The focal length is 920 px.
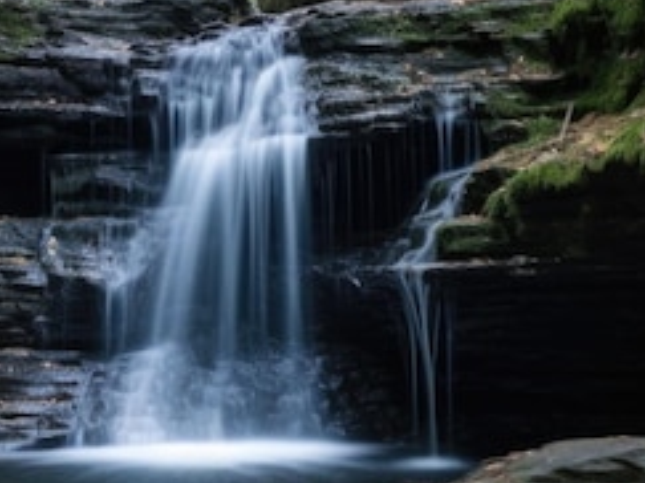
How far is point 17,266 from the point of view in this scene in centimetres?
1112

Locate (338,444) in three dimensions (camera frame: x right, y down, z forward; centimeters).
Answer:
(17, 235, 1063)

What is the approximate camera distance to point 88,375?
1079 centimetres

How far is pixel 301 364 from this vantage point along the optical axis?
1128 centimetres

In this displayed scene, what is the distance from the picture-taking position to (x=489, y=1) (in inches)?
473

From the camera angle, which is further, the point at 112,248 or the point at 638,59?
the point at 112,248

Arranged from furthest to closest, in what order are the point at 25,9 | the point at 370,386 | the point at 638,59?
the point at 25,9 → the point at 370,386 → the point at 638,59

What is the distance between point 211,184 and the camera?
12.1 metres

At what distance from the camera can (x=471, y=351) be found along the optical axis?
9.30m

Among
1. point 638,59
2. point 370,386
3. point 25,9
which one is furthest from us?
point 25,9

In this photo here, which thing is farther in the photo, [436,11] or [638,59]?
[436,11]

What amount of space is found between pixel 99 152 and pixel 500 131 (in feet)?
18.1

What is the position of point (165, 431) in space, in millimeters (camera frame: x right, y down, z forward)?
(-1858, 2247, 10734)

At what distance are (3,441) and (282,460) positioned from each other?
301 centimetres

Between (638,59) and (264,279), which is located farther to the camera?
(264,279)

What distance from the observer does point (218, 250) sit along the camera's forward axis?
1174cm

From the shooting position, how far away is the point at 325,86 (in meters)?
11.8

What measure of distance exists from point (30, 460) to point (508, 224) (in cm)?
539

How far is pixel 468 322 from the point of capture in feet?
29.8

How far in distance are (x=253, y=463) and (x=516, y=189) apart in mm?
3917

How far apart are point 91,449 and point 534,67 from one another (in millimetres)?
6685

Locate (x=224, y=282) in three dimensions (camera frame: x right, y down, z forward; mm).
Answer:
(-1263, 530, 11679)

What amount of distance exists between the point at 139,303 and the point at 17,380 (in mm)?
1940
